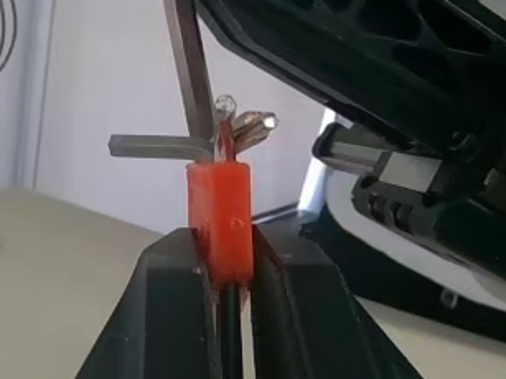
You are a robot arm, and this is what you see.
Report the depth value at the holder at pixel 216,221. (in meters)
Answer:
It's 0.091 m away.
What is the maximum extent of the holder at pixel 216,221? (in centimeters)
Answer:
1.7 cm, roughly.
